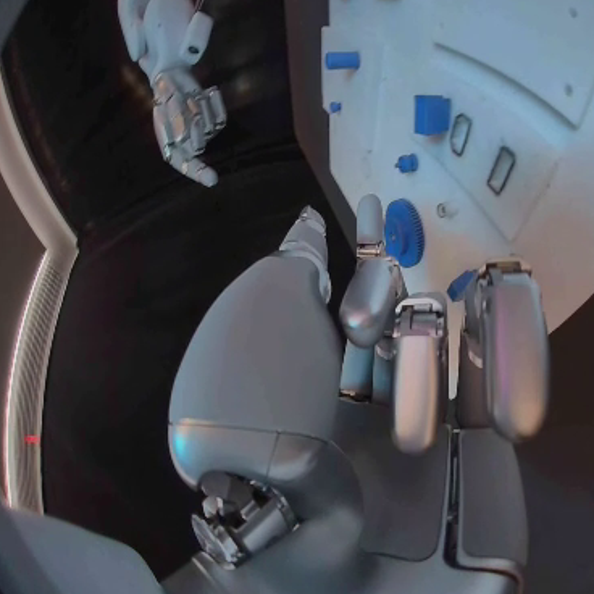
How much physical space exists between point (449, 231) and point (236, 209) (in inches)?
35.98

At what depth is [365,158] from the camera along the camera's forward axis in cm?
25.2

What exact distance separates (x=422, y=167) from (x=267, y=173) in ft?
3.250

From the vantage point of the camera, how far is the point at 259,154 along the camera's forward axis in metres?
1.127

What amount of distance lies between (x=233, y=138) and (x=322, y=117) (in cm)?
89.2

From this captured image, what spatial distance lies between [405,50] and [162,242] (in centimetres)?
105.8

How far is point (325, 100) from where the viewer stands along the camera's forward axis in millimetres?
276

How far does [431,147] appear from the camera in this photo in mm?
130

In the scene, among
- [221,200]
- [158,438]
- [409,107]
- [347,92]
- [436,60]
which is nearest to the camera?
[436,60]

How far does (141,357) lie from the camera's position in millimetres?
681

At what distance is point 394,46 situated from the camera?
12.4 cm

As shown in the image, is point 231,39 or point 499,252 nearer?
point 499,252

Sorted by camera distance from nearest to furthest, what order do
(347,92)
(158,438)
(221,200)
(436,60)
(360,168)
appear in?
(436,60), (347,92), (360,168), (158,438), (221,200)

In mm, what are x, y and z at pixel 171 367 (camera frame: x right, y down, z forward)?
(-409, 185, 654)

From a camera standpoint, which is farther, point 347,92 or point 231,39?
point 231,39

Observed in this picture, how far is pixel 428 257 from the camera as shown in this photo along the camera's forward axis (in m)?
0.186

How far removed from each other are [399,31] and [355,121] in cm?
11.0

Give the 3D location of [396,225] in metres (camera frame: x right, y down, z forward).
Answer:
(0.098, -0.057, 0.199)

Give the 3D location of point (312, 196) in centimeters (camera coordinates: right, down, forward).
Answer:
(6.0, -34.7, 90.7)

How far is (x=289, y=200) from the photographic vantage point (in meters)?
0.909

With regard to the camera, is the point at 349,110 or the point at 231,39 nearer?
the point at 349,110

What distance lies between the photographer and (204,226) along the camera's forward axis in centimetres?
90.9

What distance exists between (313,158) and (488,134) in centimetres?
46.2
